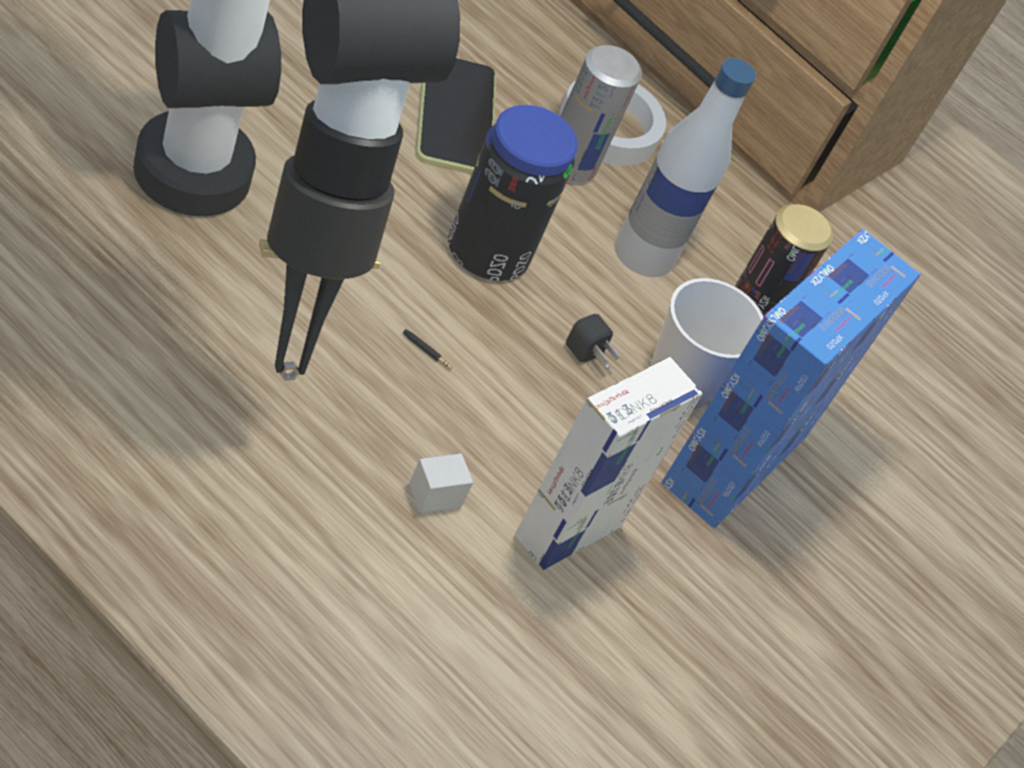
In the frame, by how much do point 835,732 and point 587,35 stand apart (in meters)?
0.786

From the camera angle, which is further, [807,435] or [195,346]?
[807,435]

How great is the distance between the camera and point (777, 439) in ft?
4.576

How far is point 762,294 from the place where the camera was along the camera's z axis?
1.578 meters

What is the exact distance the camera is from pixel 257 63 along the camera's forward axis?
1.425 meters

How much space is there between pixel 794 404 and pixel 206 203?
526 millimetres

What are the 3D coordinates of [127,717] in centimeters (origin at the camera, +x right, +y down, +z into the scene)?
(-46.9, 40.7, 218.0)

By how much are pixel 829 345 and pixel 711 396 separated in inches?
9.19

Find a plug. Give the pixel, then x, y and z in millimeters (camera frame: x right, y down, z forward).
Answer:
[425, 348], at (-73, -30, 1502)

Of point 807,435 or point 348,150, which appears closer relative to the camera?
point 348,150

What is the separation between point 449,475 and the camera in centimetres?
139.0

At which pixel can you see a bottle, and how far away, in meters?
[683, 177], 1.544 meters

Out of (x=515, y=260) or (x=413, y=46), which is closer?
(x=413, y=46)

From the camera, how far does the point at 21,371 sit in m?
1.377

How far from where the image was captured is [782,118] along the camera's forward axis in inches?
67.32

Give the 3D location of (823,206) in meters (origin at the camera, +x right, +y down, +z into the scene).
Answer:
(0.307, -0.175, 1.760)

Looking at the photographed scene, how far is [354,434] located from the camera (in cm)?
143.3

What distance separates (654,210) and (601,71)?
0.133m

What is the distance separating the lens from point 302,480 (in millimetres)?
1391
